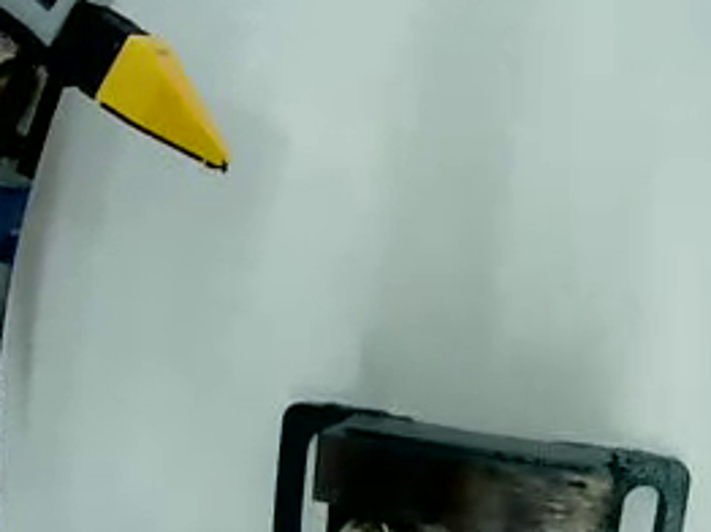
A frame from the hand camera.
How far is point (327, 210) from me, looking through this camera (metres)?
0.21 metres
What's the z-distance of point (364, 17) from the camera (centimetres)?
23 centimetres
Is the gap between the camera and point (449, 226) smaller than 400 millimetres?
Yes
